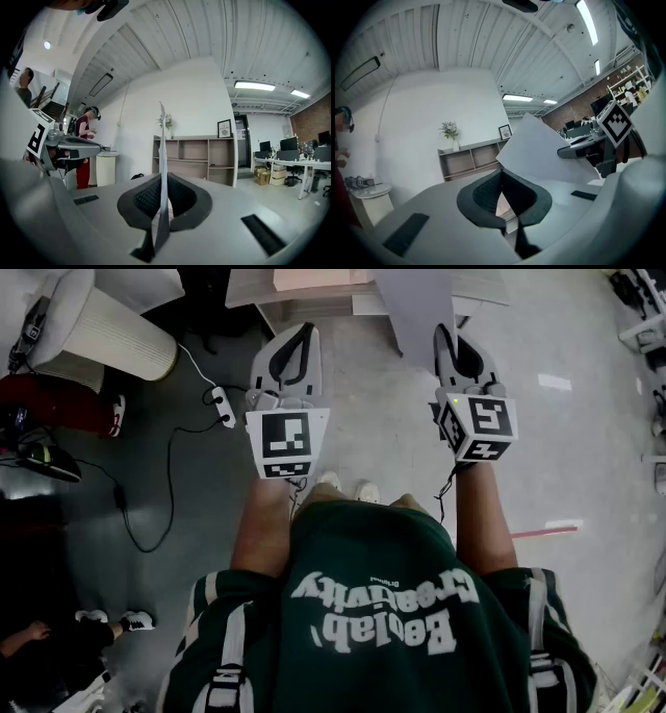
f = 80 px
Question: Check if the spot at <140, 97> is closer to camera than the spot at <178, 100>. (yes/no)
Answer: no

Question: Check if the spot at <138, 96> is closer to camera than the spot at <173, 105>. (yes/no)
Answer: no

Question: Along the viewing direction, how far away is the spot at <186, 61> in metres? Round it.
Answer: about 1.3 m

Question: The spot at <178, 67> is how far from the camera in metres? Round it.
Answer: about 1.3 m

